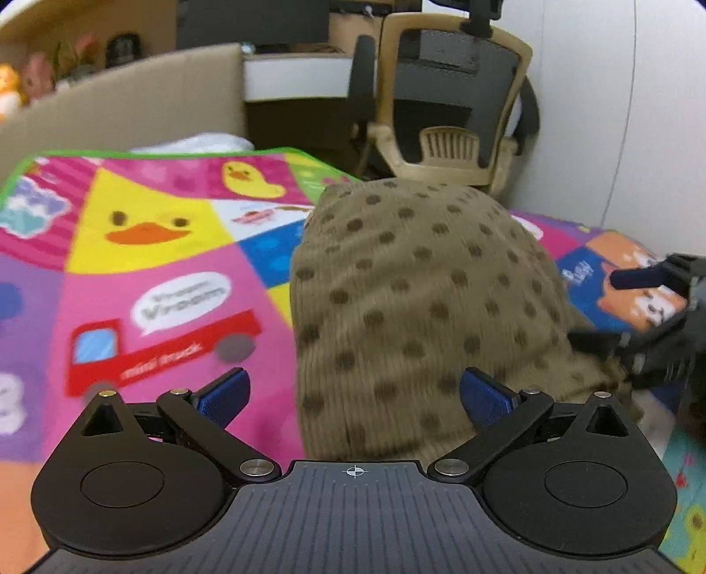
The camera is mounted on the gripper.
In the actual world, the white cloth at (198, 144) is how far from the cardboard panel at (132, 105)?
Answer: ~14.2 inches
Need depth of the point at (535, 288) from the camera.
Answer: ~6.5 inches
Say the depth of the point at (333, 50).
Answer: ~49.0 inches
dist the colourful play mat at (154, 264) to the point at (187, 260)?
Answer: ~1.3 inches
